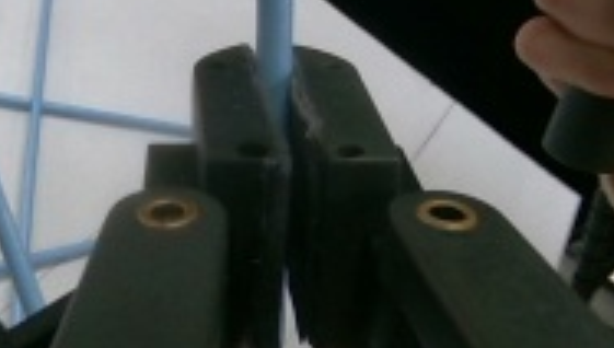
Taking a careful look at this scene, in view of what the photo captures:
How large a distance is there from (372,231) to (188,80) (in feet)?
1.02

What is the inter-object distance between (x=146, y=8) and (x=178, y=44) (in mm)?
31

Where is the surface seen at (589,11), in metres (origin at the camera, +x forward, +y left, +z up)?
(0.196, -0.073, 0.043)

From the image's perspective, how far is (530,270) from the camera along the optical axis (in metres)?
0.07

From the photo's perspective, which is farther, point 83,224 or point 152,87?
point 152,87

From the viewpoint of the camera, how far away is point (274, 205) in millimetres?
89

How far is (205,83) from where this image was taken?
10.6cm

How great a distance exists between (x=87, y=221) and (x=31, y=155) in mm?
39

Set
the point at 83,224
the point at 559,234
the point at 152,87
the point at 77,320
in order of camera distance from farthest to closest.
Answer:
the point at 559,234
the point at 152,87
the point at 83,224
the point at 77,320

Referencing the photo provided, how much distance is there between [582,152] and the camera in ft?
0.74

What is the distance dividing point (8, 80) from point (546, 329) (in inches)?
12.09

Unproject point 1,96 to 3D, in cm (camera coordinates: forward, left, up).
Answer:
(30.7, 13.8, 3.5)

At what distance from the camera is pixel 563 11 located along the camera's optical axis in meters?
0.20

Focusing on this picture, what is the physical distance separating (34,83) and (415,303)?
0.963ft

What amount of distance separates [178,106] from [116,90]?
0.03 m

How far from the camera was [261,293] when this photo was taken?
92mm

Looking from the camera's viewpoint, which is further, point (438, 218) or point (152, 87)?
point (152, 87)

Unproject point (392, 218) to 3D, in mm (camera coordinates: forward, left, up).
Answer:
(81, -9, -5)

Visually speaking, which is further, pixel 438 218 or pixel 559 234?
pixel 559 234

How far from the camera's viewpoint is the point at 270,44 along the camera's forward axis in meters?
0.11

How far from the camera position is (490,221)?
0.267 ft

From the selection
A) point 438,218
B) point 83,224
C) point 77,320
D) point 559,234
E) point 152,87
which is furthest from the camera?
point 559,234

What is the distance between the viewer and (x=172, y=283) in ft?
0.22
